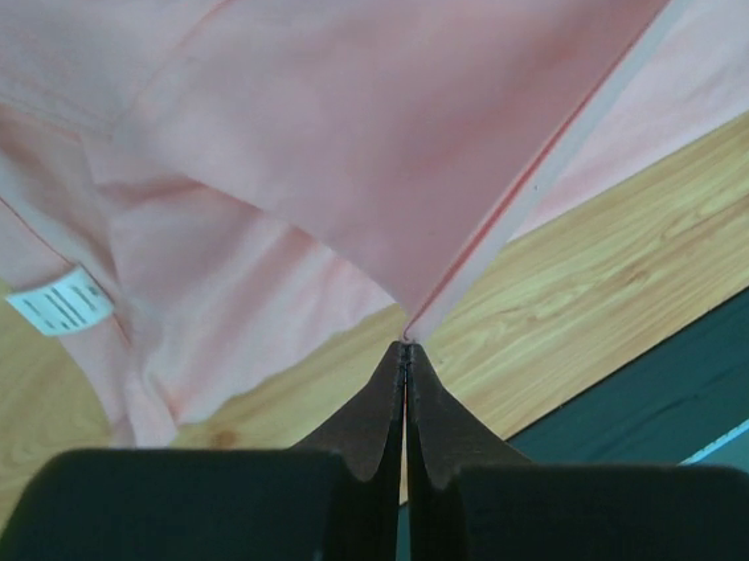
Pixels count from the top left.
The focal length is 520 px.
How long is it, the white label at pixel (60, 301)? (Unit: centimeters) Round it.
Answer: about 4 cm
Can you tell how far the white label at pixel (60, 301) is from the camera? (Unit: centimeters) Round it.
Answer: about 22 cm
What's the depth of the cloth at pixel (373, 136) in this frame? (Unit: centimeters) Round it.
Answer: about 22 cm
